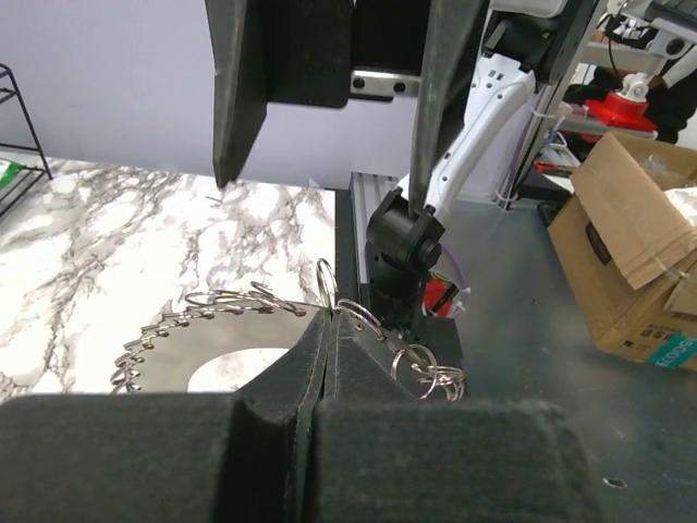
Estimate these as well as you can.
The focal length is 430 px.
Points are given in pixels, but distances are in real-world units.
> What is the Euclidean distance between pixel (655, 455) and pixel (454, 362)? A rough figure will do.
roughly 9 in
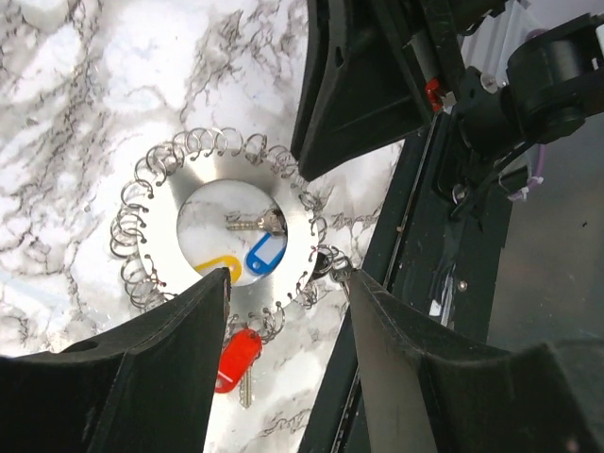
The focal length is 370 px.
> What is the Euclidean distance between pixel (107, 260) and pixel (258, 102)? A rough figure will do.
roughly 7 in
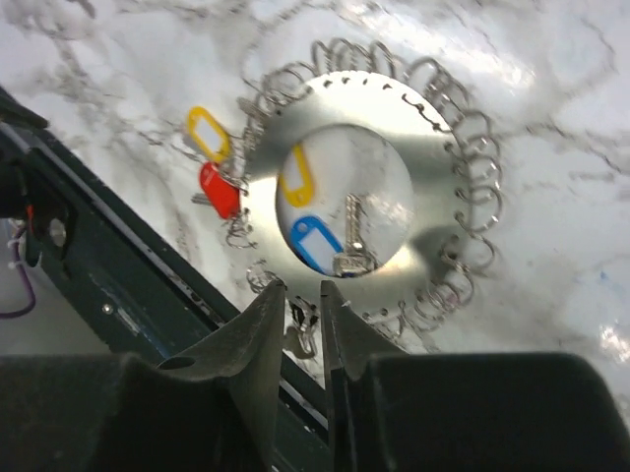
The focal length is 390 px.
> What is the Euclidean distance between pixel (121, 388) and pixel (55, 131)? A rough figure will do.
roughly 18 in
